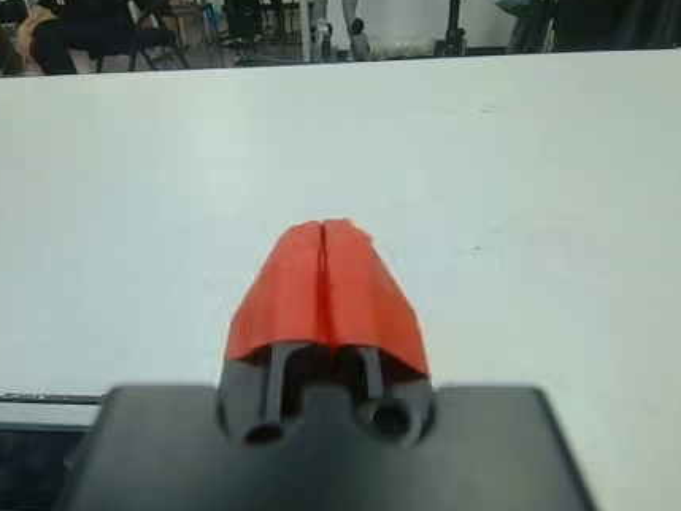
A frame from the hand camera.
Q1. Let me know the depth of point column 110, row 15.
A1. 2379 mm

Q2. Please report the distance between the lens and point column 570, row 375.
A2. 174 mm

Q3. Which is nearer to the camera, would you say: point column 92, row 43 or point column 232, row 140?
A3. point column 232, row 140

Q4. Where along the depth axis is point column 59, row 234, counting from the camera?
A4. 281 mm

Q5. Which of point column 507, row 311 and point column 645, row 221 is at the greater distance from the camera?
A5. point column 645, row 221

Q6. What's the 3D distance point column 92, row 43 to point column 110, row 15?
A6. 171 mm

